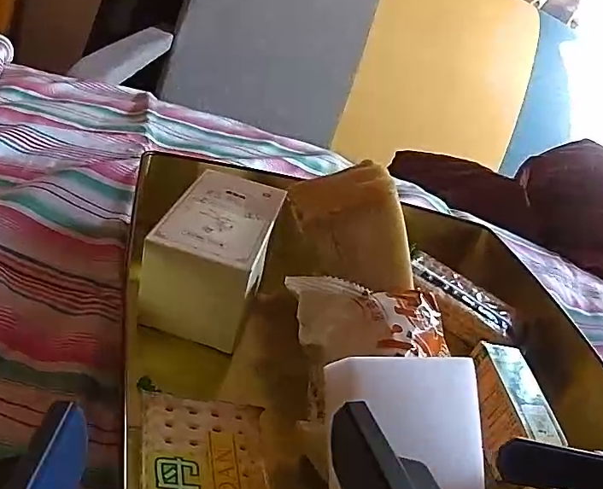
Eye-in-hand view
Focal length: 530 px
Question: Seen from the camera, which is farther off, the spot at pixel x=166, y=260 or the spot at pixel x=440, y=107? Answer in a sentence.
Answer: It's the spot at pixel x=440, y=107.

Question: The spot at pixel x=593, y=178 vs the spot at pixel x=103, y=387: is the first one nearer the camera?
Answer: No

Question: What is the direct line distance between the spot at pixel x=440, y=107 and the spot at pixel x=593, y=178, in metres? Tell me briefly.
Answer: Roughly 0.473 m in a straight line.

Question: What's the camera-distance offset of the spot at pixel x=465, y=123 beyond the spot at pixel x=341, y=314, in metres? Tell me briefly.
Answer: By about 0.856 m.

